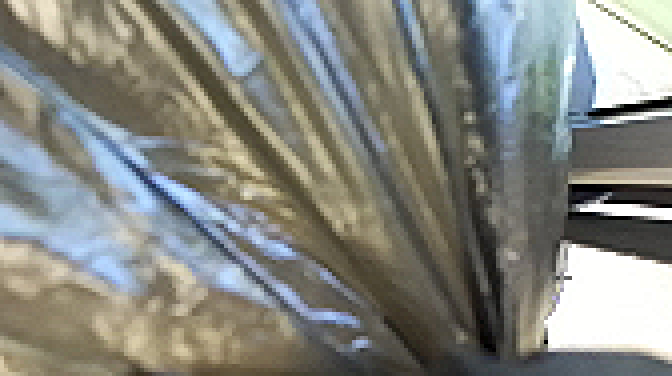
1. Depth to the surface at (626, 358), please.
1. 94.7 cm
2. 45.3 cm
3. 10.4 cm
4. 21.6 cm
3.
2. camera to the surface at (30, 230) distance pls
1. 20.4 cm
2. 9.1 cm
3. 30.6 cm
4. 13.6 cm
2.
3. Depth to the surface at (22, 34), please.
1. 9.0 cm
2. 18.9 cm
1.
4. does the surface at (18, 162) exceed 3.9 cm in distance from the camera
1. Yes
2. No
1.
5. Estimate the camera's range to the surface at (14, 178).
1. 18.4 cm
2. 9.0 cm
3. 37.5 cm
2.
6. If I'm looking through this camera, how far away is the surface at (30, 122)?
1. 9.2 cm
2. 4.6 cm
1.
